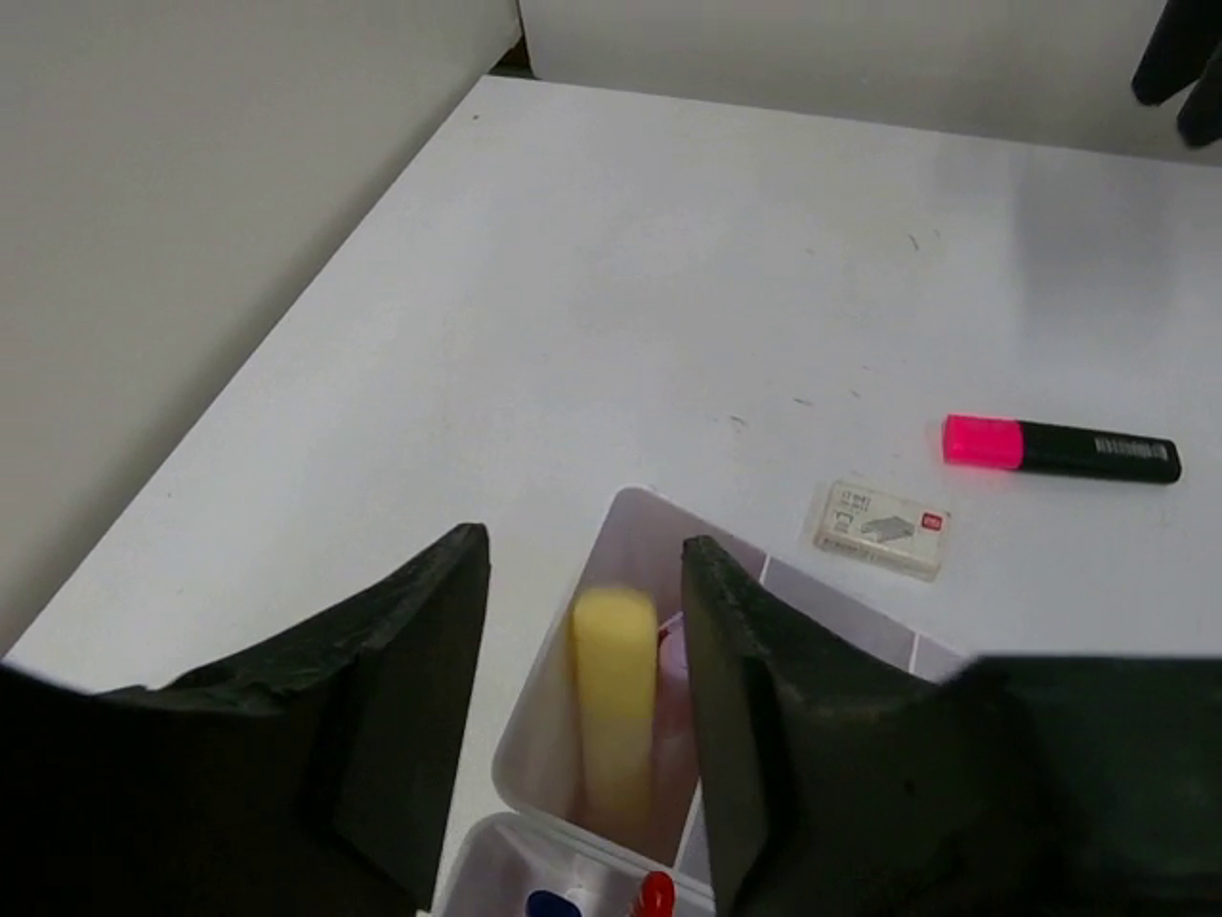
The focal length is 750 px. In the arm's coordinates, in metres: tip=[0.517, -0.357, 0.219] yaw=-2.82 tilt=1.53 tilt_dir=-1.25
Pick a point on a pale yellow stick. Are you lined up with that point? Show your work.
Pale yellow stick: pixel (615, 698)
Where the gripper would land if lowered vertically: (608, 653)
Gap right in the image ≈ 0.001 m
Gap up in the image ≈ -0.007 m
Image right, in the arm's axes = (cos(yaw), sin(yaw)) = (cos(-2.82), sin(-2.82)) = (-0.949, -0.316)
Image up, in the arm's axes = (-sin(yaw), cos(yaw)) = (0.316, -0.949)
Move = gap right × image right + gap up × image up = 0.001 × (-0.949, -0.316) + (-0.007) × (0.316, -0.949) = (-0.003, 0.006) m
Goal = tip + move = (0.517, -0.357) + (-0.003, 0.006) = (0.514, -0.351) m
Length of the move = √((-0.003)² + 0.006²) = 0.007 m
Lined up (within 0.02 m)? 0.007 < 0.02, so yes
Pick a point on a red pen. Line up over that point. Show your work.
Red pen: pixel (655, 891)
Where the gripper would land if lowered vertically: (608, 653)
Gap right in the image ≈ 0.009 m
Gap up in the image ≈ -0.051 m
Image right, in the arm's axes = (cos(yaw), sin(yaw)) = (cos(-2.82), sin(-2.82)) = (-0.949, -0.316)
Image up, in the arm's axes = (-sin(yaw), cos(yaw)) = (0.316, -0.949)
Move = gap right × image right + gap up × image up = 0.009 × (-0.949, -0.316) + (-0.051) × (0.316, -0.949) = (-0.025, 0.046) m
Goal = tip + move = (0.517, -0.357) + (-0.025, 0.046) = (0.492, -0.311) m
Length of the move = √((-0.025)² + 0.046²) = 0.052 m
Lined up already (within 0.02 m)? 0.052 ≥ 0.02, so no
